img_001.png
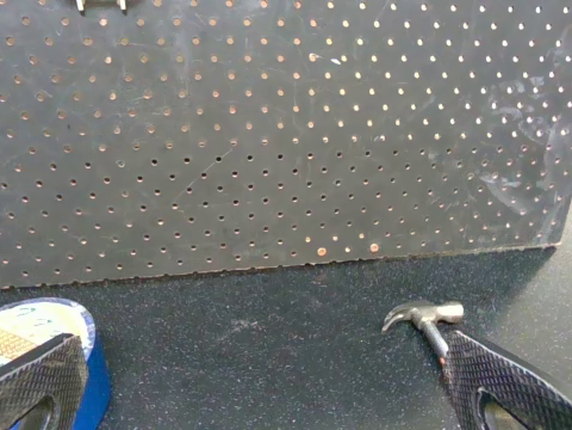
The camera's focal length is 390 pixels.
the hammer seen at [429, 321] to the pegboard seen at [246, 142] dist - 198 mm
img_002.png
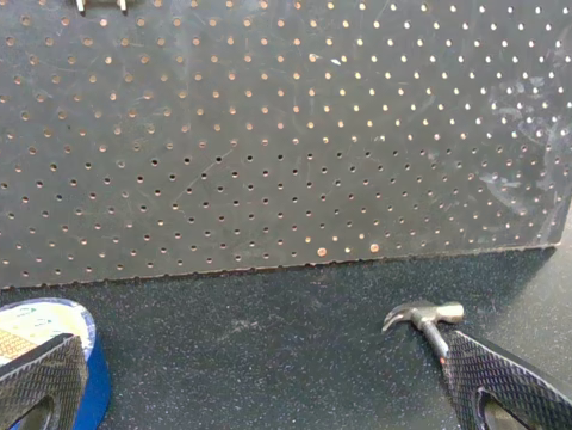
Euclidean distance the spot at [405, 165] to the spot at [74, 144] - 275 mm
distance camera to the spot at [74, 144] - 290 mm
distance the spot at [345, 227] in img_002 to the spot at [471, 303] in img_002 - 123 mm
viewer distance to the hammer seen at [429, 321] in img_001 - 298 mm
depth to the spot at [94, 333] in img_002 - 227 mm
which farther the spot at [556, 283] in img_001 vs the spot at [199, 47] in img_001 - The spot at [556, 283] in img_001
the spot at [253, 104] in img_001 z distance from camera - 306 mm
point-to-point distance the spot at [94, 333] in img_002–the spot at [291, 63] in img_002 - 234 mm
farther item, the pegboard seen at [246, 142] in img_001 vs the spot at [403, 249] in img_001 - The spot at [403, 249] in img_001
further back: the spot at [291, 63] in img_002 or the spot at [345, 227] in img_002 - The spot at [345, 227] in img_002
